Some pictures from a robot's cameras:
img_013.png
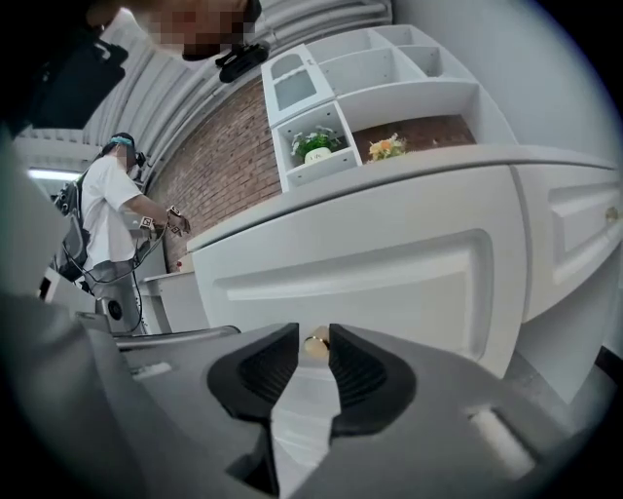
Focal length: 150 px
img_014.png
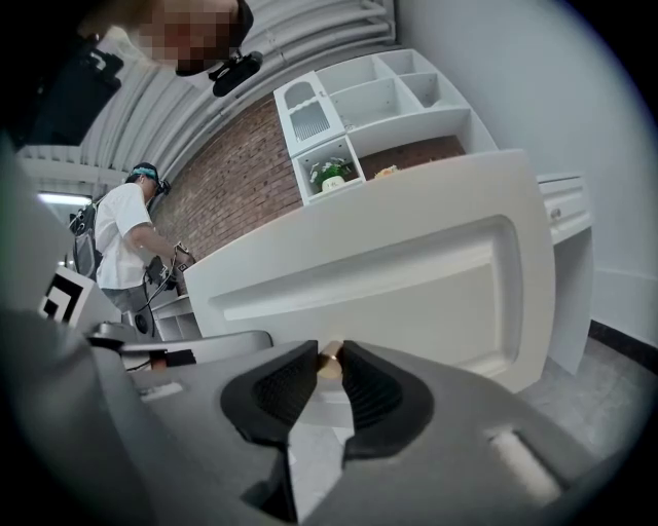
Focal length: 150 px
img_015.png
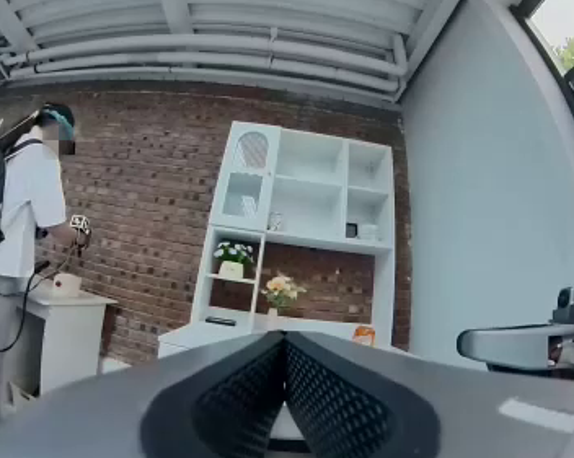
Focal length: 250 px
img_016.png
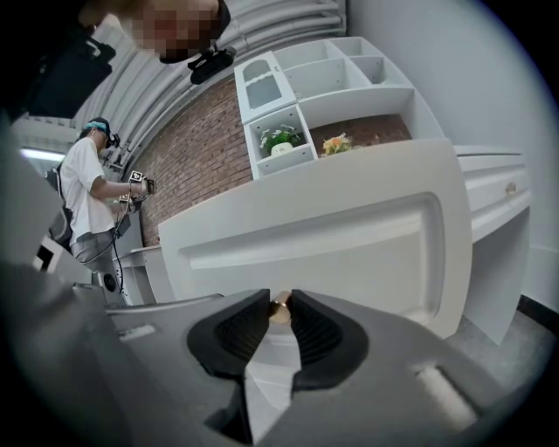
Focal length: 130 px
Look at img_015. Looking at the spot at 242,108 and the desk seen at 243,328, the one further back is the spot at 242,108.
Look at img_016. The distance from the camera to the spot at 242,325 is 67 millimeters.
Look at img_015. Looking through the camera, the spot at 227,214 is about 1257 millimeters away.
